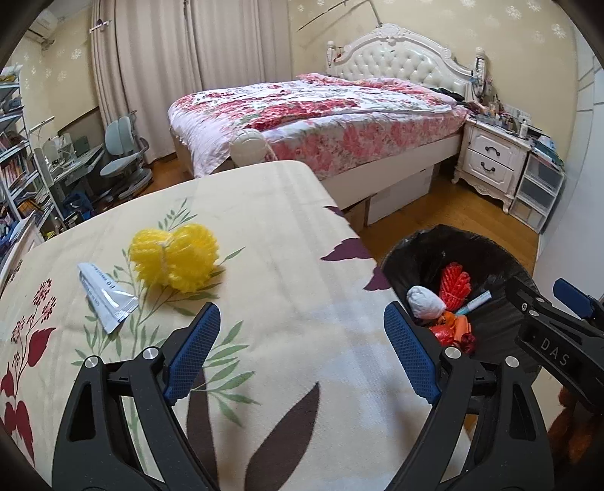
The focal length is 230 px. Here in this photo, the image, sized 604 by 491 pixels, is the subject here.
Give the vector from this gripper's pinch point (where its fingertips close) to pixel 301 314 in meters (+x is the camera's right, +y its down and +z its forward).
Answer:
(-0.001, 0.014, 0.027)

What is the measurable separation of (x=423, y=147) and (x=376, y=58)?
62.29 inches

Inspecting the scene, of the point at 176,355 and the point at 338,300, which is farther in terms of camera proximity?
the point at 338,300

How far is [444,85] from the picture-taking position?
138.7 cm

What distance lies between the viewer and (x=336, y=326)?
14.9 centimetres

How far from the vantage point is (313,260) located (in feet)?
0.64

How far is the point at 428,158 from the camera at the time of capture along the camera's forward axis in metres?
1.14

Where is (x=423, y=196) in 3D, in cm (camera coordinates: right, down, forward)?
(80.9, -32.2, 139.9)

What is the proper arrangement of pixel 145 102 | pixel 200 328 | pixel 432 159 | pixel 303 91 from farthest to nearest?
pixel 145 102, pixel 432 159, pixel 303 91, pixel 200 328

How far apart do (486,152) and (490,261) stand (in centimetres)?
147.8

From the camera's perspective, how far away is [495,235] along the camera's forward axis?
1077 millimetres

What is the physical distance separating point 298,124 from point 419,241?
0.49 metres

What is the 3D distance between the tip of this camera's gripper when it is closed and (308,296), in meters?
0.04

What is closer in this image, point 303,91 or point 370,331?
point 370,331

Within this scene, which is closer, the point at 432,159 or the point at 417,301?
the point at 417,301

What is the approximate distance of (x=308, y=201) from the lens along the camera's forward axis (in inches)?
10.38

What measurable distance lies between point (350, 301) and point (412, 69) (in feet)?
7.77

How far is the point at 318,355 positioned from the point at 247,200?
0.20m

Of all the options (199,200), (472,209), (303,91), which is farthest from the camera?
(472,209)

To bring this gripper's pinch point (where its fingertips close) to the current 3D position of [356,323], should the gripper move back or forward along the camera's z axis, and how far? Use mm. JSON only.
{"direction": "forward", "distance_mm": 20}

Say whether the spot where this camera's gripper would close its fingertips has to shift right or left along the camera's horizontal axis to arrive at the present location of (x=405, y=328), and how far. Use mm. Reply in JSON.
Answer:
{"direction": "right", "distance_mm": 44}

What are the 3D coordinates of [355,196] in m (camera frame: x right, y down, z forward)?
(0.213, -0.191, 0.919)

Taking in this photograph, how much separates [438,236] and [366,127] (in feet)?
1.92

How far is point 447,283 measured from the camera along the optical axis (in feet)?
1.03

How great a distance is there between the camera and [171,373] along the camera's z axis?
6.2 cm

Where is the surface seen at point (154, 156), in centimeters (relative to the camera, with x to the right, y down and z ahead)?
(-176.6, -104.3, 221.7)

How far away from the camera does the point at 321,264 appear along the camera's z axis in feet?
0.63
